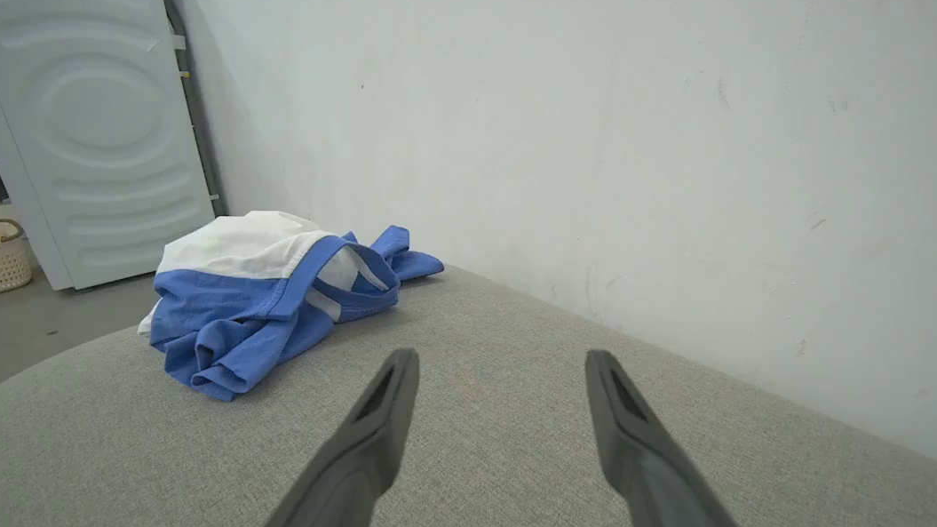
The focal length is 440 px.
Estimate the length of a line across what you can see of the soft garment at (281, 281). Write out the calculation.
True size ~ 13.0 cm
Edges: (243, 216), (317, 342)
Size in the image = sqrt((317 - 243)**2 + (342 - 216)**2) = 146 px
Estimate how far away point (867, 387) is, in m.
0.417
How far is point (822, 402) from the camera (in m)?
0.448
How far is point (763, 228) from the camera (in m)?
0.437
